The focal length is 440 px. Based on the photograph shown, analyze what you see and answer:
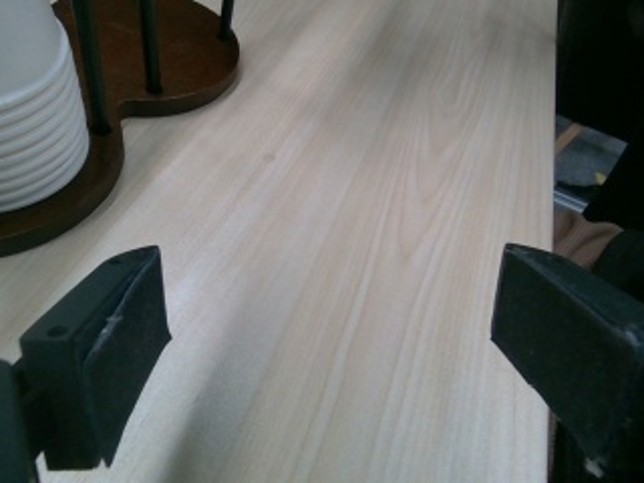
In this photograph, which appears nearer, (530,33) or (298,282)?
(298,282)

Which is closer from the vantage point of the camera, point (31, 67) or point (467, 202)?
point (31, 67)

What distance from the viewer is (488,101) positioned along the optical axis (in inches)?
11.93

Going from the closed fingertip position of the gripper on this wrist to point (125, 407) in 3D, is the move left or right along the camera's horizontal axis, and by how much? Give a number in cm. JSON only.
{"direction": "left", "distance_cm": 3.7}

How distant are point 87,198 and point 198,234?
4.6 cm

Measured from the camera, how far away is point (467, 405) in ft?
0.56

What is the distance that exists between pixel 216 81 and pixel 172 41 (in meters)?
0.04

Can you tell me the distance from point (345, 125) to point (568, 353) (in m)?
0.20

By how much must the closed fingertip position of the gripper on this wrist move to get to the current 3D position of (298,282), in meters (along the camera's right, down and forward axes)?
(-0.011, 0.010, 0.068)

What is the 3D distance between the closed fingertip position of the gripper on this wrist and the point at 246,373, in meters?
0.06

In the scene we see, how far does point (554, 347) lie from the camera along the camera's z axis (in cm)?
7.1

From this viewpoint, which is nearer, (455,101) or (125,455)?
(125,455)

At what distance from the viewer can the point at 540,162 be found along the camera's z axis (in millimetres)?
277

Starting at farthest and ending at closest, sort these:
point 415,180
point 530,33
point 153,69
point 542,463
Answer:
point 530,33 > point 415,180 > point 153,69 > point 542,463

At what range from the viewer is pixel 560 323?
0.07m

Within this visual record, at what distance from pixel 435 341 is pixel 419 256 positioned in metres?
0.04

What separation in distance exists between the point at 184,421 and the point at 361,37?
275 mm

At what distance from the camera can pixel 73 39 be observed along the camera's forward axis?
0.22 m

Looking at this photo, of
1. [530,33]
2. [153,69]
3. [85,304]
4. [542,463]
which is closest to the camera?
[85,304]

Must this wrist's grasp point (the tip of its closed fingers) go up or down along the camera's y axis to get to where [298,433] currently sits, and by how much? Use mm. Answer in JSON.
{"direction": "down", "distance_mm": 58}

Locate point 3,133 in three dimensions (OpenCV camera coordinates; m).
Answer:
(-0.101, -0.034, 0.129)

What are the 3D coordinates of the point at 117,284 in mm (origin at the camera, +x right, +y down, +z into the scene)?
(-38, 8, 79)

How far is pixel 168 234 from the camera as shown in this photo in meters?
0.18

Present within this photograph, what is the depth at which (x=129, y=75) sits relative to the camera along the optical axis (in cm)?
21.1

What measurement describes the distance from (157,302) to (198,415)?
2.48 inches

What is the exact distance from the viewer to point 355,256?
19.7 cm

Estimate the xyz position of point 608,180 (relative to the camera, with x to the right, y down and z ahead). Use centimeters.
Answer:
(28.2, -6.1, 45.2)
